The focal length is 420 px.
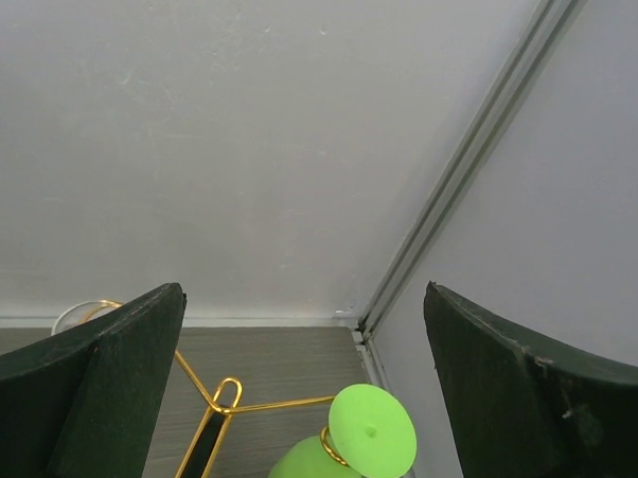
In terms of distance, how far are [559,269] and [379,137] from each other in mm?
255

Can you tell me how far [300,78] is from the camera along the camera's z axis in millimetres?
457

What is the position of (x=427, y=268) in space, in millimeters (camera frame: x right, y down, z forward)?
(171, 47, 659)

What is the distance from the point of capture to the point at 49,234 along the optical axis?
52.2cm

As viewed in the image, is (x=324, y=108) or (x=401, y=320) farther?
(x=401, y=320)

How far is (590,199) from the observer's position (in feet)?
1.372

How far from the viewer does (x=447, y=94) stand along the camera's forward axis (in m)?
0.510

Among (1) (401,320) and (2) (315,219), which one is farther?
(1) (401,320)

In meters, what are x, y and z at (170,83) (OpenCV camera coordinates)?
(-0.155, -0.162, 0.429)

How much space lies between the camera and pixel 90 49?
39.2 centimetres

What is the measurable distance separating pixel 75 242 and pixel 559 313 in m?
0.588

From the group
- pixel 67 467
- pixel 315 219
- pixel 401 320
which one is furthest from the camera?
pixel 401 320

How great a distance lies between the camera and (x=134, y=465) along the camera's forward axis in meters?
0.107

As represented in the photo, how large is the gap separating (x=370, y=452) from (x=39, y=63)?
17.96 inches

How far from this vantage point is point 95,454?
8.8cm

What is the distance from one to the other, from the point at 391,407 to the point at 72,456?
0.303 meters

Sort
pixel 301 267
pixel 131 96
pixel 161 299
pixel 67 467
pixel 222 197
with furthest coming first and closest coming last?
pixel 301 267
pixel 222 197
pixel 131 96
pixel 161 299
pixel 67 467

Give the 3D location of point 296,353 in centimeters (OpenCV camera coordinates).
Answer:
(-3.8, 18.9, 68.4)

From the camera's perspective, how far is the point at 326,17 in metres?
0.420

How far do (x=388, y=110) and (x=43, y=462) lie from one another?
0.497 meters

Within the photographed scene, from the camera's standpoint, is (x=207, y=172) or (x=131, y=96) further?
(x=207, y=172)

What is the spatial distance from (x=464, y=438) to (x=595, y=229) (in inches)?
15.12

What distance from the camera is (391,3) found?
1.390 ft
